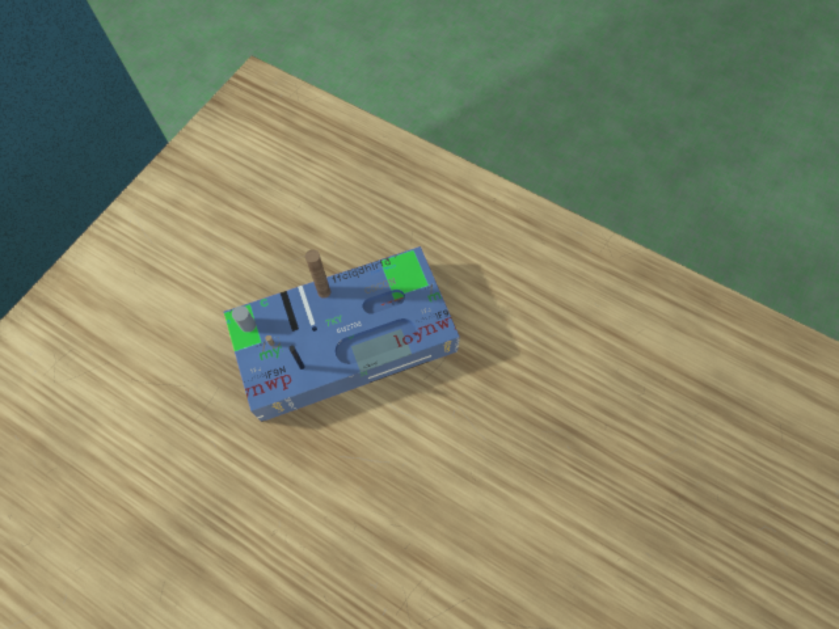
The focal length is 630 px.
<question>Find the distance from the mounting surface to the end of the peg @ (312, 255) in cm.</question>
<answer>6</answer>
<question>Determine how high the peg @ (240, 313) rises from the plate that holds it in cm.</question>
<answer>2</answer>
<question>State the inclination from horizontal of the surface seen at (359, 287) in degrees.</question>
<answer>0</answer>
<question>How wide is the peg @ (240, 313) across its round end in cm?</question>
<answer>1</answer>
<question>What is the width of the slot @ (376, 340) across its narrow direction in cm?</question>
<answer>2</answer>
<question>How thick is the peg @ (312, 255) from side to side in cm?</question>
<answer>1</answer>
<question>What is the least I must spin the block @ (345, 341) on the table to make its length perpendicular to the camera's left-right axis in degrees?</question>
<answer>70</answer>
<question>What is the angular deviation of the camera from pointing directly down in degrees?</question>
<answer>23</answer>
